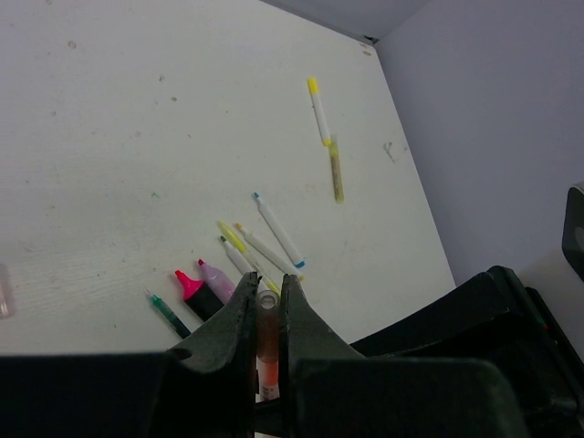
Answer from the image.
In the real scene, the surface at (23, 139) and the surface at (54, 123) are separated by 3.0 centimetres, point to point.
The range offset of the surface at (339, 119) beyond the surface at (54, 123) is 30.7 centimetres.
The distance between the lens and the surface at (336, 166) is 57.7 centimetres.
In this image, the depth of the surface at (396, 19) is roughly 79.6 centimetres.
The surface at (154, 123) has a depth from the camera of 38.7 centimetres.
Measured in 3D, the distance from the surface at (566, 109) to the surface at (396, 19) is 40.0 centimetres.
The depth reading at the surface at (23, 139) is 30.1 centimetres.
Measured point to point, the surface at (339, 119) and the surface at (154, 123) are 34.2 centimetres apart.
